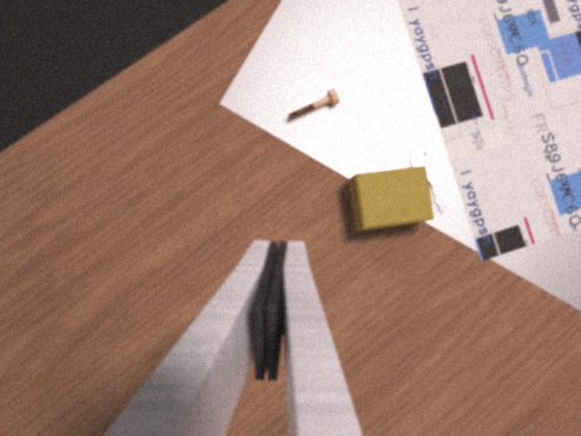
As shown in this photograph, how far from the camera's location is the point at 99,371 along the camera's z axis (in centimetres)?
29.1

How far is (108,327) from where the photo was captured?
0.293m

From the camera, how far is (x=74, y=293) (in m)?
0.294

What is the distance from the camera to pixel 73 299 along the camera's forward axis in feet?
0.964

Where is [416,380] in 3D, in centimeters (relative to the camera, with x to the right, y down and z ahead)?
(9.1, 11.6, 29.6)

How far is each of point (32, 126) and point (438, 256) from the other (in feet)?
3.760

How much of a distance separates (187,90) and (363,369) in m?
0.233

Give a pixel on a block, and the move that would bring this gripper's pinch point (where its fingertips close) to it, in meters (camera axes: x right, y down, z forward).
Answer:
(391,198), offset (0.070, -0.028, 0.153)

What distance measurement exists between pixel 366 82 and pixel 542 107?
0.139 meters

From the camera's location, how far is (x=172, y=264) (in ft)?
0.974

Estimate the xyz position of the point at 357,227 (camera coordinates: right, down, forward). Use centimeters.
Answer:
(4.7, 0.6, 29.1)

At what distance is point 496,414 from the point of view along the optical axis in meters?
0.296

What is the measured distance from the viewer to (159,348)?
0.962ft

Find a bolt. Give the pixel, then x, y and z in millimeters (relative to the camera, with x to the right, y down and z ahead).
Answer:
(318, 103), at (20, -81, 298)

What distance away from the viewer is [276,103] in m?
0.306

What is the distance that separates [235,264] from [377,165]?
12.4 centimetres
